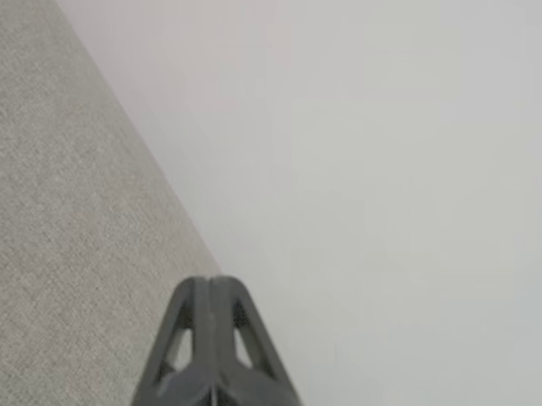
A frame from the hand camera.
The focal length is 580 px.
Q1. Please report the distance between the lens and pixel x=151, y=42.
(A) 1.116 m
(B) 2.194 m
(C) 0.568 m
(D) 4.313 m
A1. (C) 0.568 m

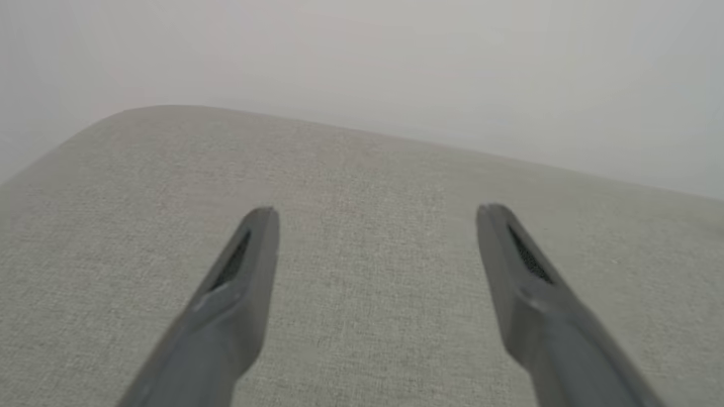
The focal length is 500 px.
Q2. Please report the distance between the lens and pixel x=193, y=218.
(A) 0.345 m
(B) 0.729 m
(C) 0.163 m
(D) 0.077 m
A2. (A) 0.345 m

